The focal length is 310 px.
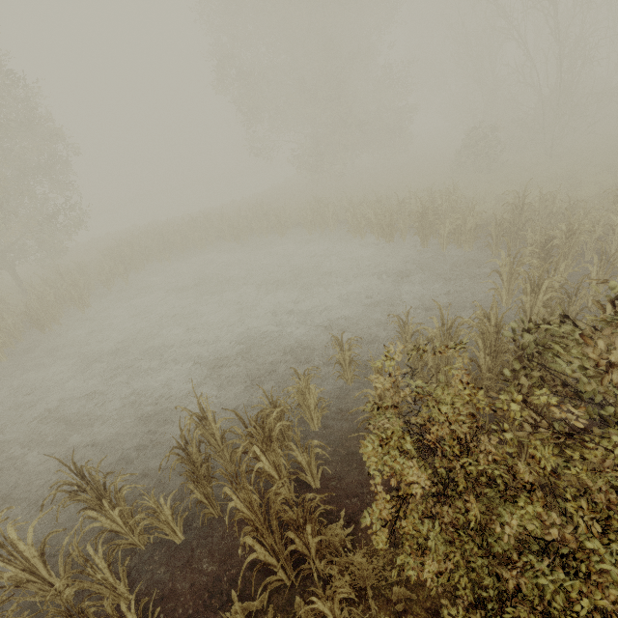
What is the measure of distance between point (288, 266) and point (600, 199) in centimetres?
1302

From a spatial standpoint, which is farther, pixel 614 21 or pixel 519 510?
pixel 614 21

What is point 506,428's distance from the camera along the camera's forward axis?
2.24 m

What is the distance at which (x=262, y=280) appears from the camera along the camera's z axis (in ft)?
45.4

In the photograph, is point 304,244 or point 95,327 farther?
point 304,244

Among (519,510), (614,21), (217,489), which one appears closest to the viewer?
(519,510)

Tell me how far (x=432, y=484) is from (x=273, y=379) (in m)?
5.51

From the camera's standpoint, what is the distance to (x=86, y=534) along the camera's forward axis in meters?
5.47

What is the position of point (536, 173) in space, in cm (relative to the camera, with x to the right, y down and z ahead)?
(1312, -783, 1783)

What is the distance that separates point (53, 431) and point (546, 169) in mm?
25446

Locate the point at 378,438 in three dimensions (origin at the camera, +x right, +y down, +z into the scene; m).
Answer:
(0.60, 1.13, 2.70)

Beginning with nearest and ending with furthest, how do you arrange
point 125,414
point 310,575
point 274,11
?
point 310,575 → point 125,414 → point 274,11

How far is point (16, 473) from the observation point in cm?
706

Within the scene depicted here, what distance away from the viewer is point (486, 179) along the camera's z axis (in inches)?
736

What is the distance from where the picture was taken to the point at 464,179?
63.9ft

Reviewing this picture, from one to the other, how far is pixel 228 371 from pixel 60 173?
749 inches

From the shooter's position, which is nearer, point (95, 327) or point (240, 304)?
point (240, 304)

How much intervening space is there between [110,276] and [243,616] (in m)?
17.9

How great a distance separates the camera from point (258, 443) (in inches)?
186

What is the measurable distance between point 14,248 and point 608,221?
29.9 metres
